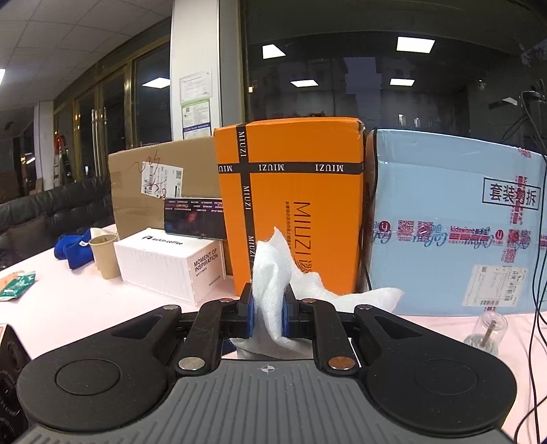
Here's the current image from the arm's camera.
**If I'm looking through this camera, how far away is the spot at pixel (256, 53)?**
The spot at pixel (256, 53) has a depth from the camera of 2344 mm.

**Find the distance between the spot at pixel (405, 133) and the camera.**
The camera is separated from the spot at pixel (405, 133) by 288 mm.

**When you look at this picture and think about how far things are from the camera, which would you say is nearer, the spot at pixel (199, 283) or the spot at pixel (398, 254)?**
Out of the spot at pixel (199, 283) and the spot at pixel (398, 254), closest to the camera is the spot at pixel (398, 254).

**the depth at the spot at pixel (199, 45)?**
The distance from the camera to the spot at pixel (199, 45) is 1599 mm.

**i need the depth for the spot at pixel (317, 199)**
From the viewpoint of this photo, the spot at pixel (317, 199) is 336 mm away.

